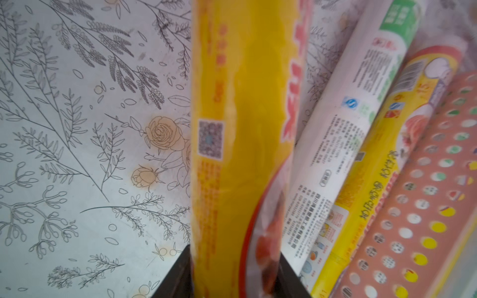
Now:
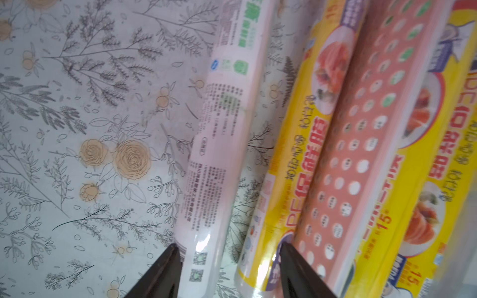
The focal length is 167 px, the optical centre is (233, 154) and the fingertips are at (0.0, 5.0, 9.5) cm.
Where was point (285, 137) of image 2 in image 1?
[363, 178]
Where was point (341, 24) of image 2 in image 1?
[428, 103]
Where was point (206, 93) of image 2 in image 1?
[336, 126]
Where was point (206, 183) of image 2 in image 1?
[319, 214]
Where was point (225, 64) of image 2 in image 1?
[364, 110]
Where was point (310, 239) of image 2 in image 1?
[367, 274]
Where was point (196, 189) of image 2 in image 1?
[308, 218]
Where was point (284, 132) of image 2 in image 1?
[362, 174]
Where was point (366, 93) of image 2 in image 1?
[432, 164]
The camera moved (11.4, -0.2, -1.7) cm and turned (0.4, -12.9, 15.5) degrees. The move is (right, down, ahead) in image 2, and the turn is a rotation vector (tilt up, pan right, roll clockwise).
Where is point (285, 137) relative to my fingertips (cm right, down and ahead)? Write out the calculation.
Same point in image 1: (363, 178)
Lens distortion: small
Without the rotation = (363, 178) rotated by (-0.4, 12.9, -15.5) degrees = (440, 135)
Shift in x = 440 - 285 = 155 px
Pixels from centre = 440 - 233 = 207 px
Depth = (focal length * move right - pixels from centre * move ahead) / shift = (167 * 11.4 - 207 * (-1.7)) / 155 = (1903.8 - (-351.9)) / 155 = 2255.7 / 155 = 14.6 cm
Right of the camera = (x - centre x) * depth / focal length = (285 - 233) * 14.6 / 167 = 4.5 cm
Down from the camera = (y - centre y) * depth / focal length = (137 - 154) * 14.6 / 167 = -1.5 cm
From the fingertips = (right, down, depth) - fingertips = (4.5, -1.5, 14.6) - (0.0, 5.0, 9.5) = (4.5, -6.5, 5.1) cm
If I closed now, would that point be between the fingertips? no
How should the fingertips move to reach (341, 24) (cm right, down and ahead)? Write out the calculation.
Same point in image 1: (428, 103)
Lens distortion: small
Without the rotation = (428, 103) rotated by (-0.4, 12.9, -15.5) degrees = (516, 10)
Shift in x = 516 - 341 = 175 px
Pixels from centre = 516 - 233 = 283 px
Depth = (focal length * move right - pixels from centre * move ahead) / shift = (167 * 11.4 - 283 * (-1.7)) / 175 = (1903.8 - (-481.1)) / 175 = 2384.9 / 175 = 13.6 cm
Right of the camera: about 8.9 cm
Down from the camera: about -9.9 cm
From the fingertips = (right, down, depth) - fingertips = (8.9, -9.9, 13.6) - (0.0, 5.0, 9.5) = (8.9, -14.9, 4.1) cm
If I closed now, would that point be between the fingertips? no
